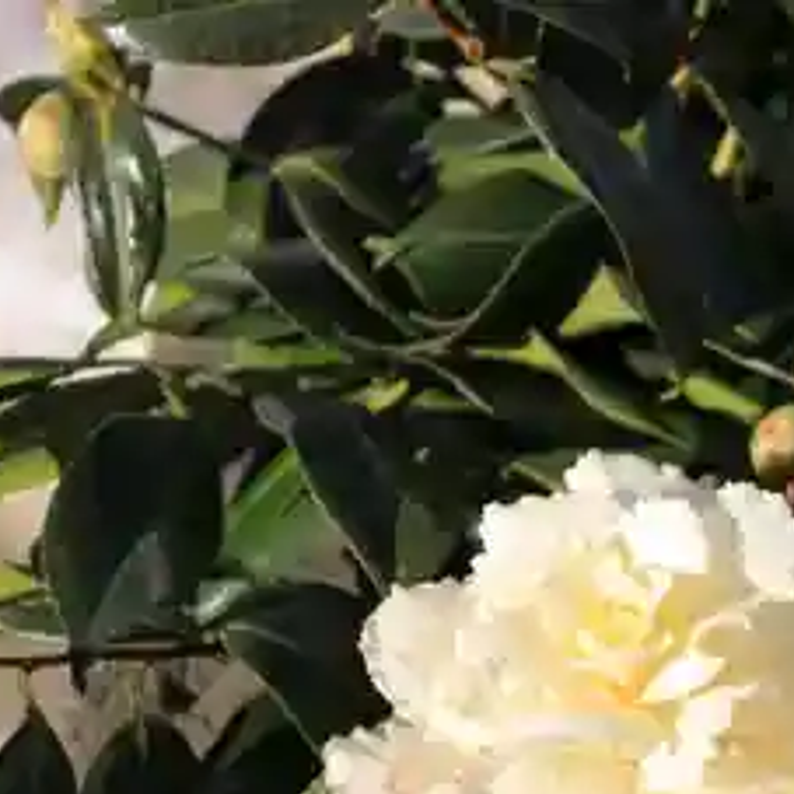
Input: depth of the white ornamental kale located at x=624, y=729
I need it in centimeters. Number only.
Output: 81.9
Input: What's the camera depth reading for the camellia flower bud located at x=47, y=145 (centimeters)? Number only.
Output: 93.5
Input: In this picture, how far from the camera is the surface at x=505, y=428 (centimeters)? Number only.
Output: 102.1
